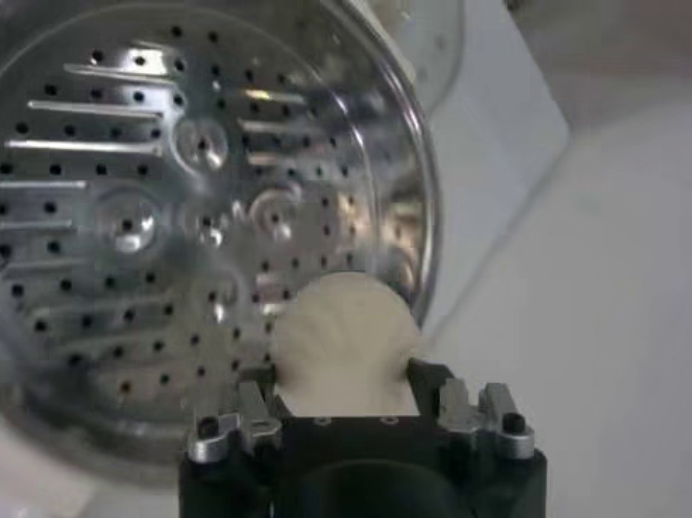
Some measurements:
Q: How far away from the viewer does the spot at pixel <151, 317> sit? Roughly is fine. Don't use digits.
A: Thirty centimetres.
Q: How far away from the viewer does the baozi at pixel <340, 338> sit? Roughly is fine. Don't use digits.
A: Twenty-two centimetres.
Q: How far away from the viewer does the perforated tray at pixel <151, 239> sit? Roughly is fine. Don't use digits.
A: Thirty centimetres.
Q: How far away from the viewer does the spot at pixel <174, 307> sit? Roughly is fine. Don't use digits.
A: Thirty-one centimetres.
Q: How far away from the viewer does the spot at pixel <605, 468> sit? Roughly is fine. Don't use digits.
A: Forty centimetres.
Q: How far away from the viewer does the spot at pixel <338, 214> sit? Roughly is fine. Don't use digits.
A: Thirty-six centimetres.
